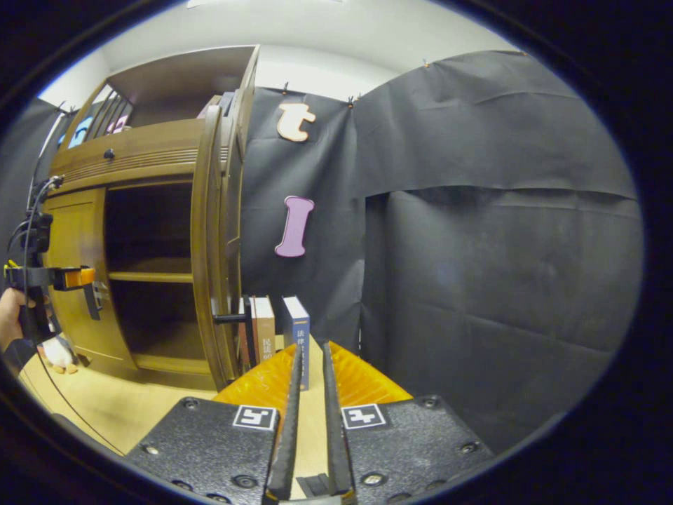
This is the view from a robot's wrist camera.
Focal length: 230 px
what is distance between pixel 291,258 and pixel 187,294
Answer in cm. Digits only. 56.1
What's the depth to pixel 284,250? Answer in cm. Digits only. 109.6
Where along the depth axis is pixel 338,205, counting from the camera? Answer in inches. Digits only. 45.7
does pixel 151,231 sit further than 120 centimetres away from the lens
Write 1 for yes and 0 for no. 0
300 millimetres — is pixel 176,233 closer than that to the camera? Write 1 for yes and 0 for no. 0
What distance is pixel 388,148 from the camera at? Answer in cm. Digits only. 84.9
